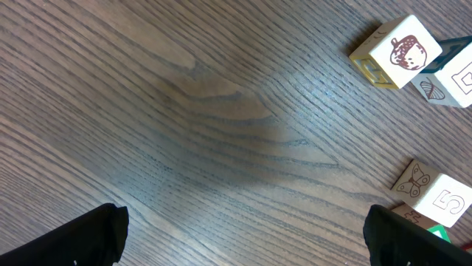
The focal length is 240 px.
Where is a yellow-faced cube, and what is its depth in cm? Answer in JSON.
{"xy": [400, 49], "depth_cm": 13.8}
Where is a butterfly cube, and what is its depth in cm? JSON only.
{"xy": [435, 194], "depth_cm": 15.9}
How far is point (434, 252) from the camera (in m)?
0.061
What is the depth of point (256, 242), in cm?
20.5
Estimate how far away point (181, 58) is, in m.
0.172
